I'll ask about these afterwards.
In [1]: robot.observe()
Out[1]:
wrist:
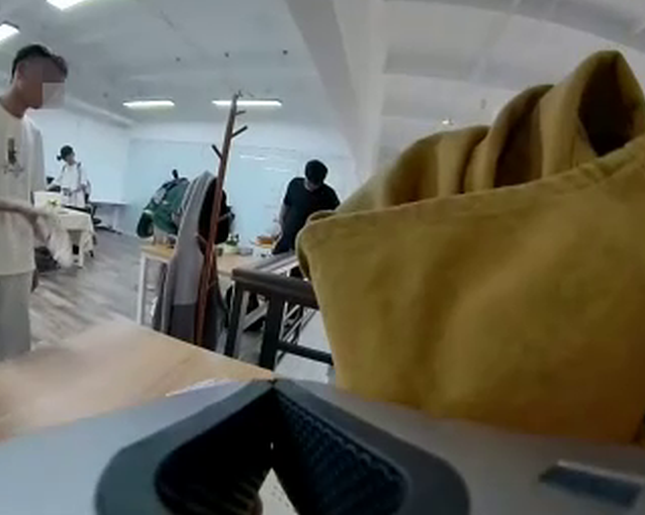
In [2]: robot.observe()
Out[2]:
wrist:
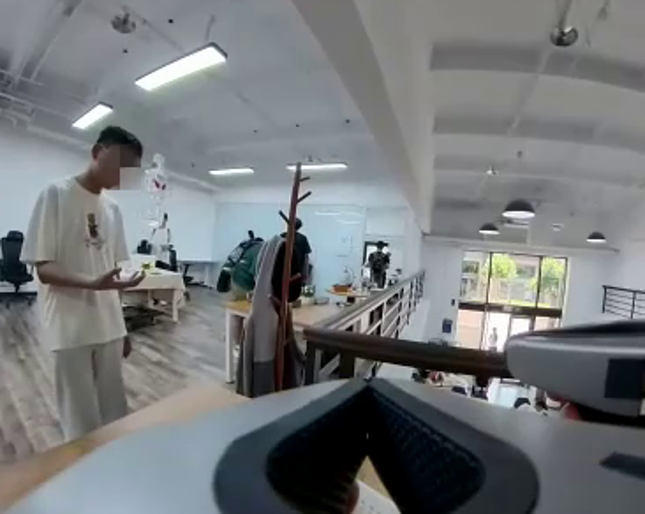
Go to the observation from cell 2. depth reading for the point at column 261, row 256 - 128cm
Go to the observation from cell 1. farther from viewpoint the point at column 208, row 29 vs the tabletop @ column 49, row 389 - the point at column 208, row 29
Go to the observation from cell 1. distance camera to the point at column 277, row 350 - 102cm
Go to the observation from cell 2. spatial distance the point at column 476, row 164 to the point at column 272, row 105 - 385cm
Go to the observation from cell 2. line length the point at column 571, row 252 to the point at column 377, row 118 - 617cm
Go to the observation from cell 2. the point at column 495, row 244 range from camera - 514cm
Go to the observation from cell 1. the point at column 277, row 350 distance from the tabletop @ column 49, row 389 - 69cm
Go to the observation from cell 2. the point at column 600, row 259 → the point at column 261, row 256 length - 740cm
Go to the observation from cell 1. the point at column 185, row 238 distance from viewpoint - 121cm
